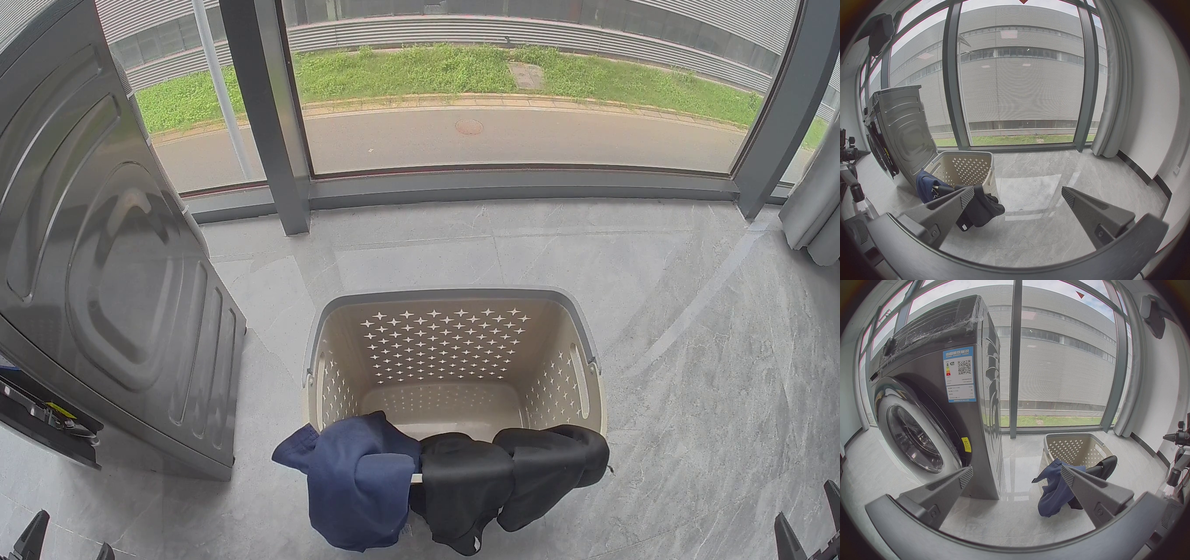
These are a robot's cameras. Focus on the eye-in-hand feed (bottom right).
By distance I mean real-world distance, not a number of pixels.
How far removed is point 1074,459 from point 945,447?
78.9cm

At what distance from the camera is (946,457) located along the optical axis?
0.664 feet

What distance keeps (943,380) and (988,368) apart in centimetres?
12.5

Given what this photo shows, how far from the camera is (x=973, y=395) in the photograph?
0.18 m

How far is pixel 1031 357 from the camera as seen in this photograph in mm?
808

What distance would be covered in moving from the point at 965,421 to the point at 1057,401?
1053 mm

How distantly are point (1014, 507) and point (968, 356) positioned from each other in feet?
2.28

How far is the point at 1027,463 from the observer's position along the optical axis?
0.74m

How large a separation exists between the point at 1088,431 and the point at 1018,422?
1041mm

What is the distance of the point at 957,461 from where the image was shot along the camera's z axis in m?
0.20

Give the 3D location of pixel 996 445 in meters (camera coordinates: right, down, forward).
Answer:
(-0.079, 0.110, 0.402)

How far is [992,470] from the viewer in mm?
311

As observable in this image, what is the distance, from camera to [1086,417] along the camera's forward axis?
3.868 ft

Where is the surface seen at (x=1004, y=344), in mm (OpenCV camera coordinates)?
(-91, -663, 704)

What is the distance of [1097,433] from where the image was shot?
111.5cm

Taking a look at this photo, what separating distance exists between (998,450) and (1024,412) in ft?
2.26

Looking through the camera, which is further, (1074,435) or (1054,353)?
(1054,353)

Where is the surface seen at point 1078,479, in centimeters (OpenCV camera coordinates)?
(5.6, 5.2, 6.4)

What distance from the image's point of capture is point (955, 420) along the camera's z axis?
0.20 m

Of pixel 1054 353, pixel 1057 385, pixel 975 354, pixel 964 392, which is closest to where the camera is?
pixel 975 354

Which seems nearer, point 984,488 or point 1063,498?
point 1063,498

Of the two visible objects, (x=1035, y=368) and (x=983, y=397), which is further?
(x=1035, y=368)

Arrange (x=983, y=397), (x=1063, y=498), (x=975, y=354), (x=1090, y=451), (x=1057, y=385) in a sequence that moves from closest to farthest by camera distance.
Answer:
(x=975, y=354) → (x=983, y=397) → (x=1063, y=498) → (x=1090, y=451) → (x=1057, y=385)
